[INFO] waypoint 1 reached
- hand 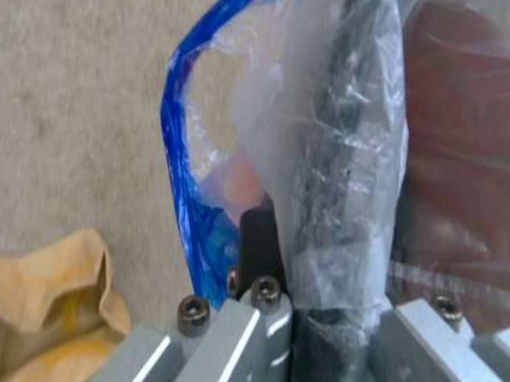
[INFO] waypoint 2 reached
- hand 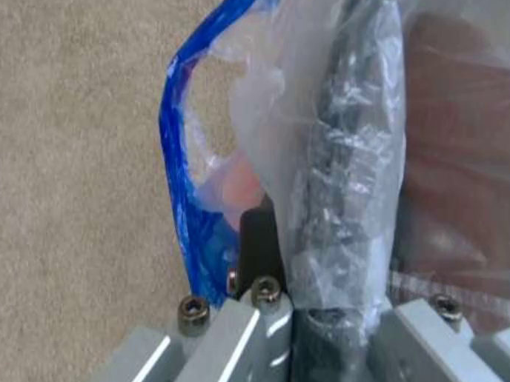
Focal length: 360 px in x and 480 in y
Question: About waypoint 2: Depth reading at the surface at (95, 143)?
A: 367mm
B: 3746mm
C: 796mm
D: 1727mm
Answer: A

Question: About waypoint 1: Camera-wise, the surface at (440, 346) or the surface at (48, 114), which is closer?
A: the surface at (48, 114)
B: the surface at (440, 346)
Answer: B

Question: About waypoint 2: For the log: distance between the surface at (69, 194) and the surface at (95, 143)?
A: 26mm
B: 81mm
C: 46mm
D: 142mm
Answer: C

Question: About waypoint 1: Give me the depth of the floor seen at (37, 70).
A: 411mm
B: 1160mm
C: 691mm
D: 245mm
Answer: A

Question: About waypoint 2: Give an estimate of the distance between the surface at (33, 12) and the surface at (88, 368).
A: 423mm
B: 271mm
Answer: B

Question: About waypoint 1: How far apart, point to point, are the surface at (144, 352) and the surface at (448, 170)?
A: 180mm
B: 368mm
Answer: A

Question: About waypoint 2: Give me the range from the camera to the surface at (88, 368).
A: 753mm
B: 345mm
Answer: B

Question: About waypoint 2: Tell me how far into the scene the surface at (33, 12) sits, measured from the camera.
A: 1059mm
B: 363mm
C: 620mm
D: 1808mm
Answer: B

